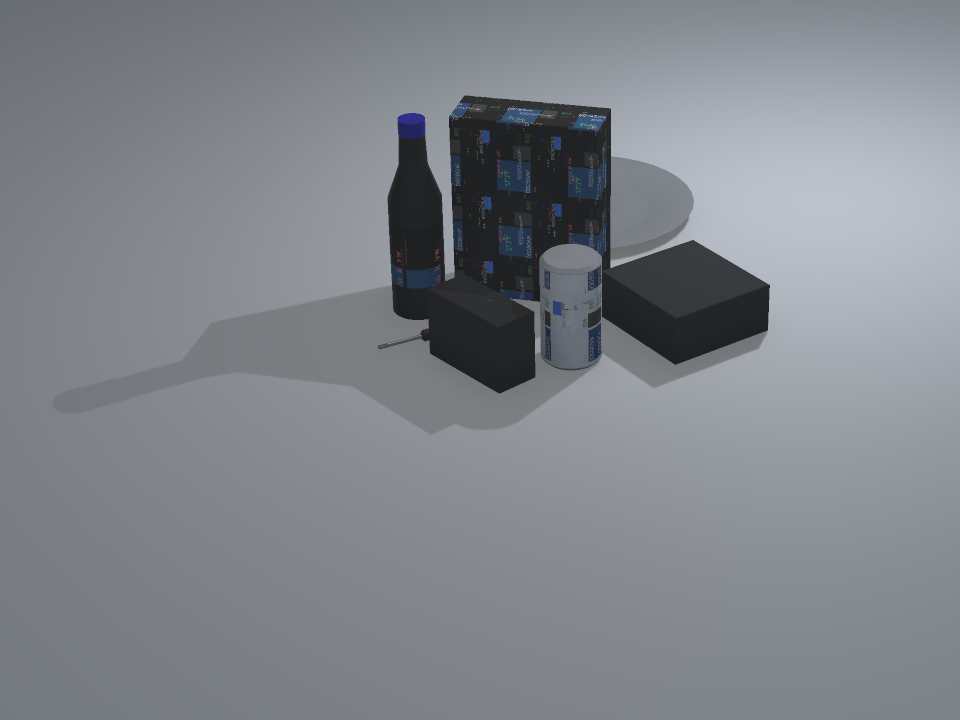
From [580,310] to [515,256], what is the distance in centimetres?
17.9

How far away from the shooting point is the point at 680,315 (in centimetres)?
242.1

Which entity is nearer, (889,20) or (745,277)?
(745,277)

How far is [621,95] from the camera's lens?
10.088ft

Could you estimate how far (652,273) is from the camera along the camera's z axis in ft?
8.220

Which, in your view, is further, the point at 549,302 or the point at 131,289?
the point at 131,289

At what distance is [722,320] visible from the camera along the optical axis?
245.7cm

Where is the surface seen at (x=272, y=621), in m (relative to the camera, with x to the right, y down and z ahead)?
(-0.188, 0.236, 2.065)

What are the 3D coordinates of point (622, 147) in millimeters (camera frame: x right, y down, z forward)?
(183, -272, 2930)

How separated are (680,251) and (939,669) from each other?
2.335 ft

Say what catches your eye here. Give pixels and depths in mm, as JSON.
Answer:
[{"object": "box", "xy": [481, 333], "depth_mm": 2389}]

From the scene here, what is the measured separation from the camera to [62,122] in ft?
9.995

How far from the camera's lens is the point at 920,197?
109.51 inches

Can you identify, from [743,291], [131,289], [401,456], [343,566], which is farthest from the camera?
[131,289]

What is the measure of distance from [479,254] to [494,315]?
0.198 metres

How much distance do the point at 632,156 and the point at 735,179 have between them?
0.474ft

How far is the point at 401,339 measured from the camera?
2491 mm

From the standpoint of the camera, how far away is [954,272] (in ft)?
8.566
